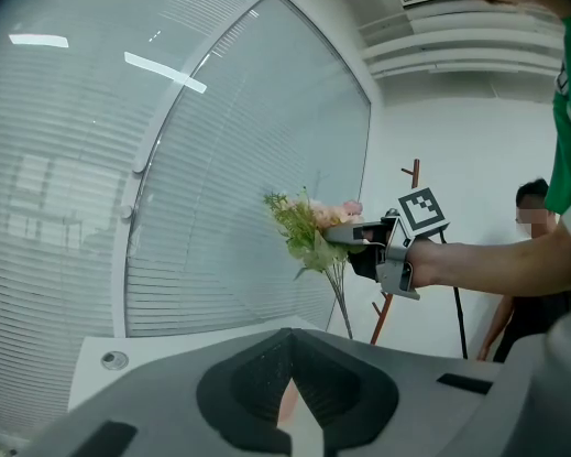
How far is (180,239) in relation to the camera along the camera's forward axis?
0.41 metres

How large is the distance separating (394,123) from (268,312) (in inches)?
67.51

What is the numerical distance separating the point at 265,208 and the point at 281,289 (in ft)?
1.13

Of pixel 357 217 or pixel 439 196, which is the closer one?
pixel 357 217

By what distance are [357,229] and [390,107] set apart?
1766 millimetres

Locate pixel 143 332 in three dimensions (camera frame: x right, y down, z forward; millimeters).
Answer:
(-402, 277, 328)

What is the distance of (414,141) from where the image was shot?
41.94 inches

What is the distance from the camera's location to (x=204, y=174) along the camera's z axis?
44.5 cm

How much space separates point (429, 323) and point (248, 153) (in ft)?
4.34

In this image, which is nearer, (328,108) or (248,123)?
(248,123)

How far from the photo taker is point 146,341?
0.31 m

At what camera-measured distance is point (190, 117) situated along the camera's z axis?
0.40 meters

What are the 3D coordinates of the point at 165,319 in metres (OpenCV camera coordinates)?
(-0.351, 0.255, 0.377)

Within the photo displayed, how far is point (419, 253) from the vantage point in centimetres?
18.6

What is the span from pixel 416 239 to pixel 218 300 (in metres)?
0.55

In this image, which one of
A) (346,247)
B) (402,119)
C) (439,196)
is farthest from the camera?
(402,119)

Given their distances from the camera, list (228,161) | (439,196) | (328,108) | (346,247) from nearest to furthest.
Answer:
(346,247) < (228,161) < (328,108) < (439,196)

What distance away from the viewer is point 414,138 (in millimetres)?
1071

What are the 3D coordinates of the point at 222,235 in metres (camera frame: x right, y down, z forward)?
(-0.195, 0.018, 0.499)

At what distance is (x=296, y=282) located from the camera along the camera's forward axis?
0.74 metres

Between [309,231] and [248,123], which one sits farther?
[248,123]

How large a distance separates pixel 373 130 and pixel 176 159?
1393 mm

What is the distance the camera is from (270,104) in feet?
1.85
